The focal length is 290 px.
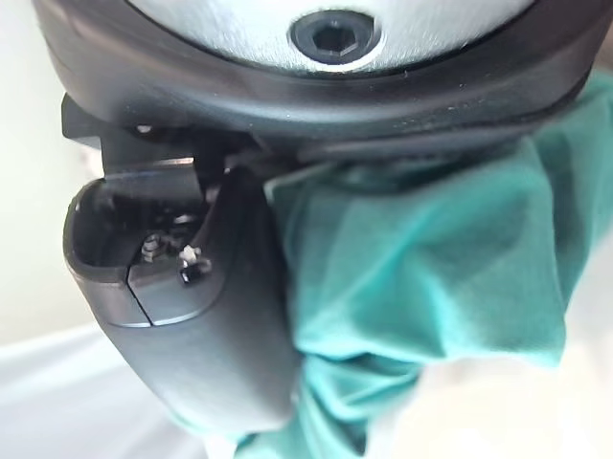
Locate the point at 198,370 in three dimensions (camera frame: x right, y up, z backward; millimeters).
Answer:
(-26, -32, -67)

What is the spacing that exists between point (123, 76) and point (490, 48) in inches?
2.33

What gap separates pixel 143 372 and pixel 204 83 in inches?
2.53

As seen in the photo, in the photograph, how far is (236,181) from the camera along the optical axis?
65mm

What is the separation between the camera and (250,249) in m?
0.065

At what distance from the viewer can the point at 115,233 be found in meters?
0.061

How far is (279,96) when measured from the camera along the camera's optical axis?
4.9 cm

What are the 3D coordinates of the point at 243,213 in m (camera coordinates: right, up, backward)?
(-0.015, 0.004, -0.065)

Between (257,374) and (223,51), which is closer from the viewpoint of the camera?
(223,51)

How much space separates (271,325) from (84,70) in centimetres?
6.1

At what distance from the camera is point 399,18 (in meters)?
0.042

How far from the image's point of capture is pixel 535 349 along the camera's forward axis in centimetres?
6.9

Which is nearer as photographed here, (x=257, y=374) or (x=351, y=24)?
(x=351, y=24)

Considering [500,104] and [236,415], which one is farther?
[236,415]

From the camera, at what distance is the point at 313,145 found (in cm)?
6.1

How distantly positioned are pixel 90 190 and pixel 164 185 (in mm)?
21

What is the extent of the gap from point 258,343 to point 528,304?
0.064m

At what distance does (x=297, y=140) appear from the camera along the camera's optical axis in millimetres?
61

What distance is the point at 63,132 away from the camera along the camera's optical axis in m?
0.064

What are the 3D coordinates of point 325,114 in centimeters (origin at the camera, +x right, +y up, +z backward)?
(0.2, 2.1, -5.0)

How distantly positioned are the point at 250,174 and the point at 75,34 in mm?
38
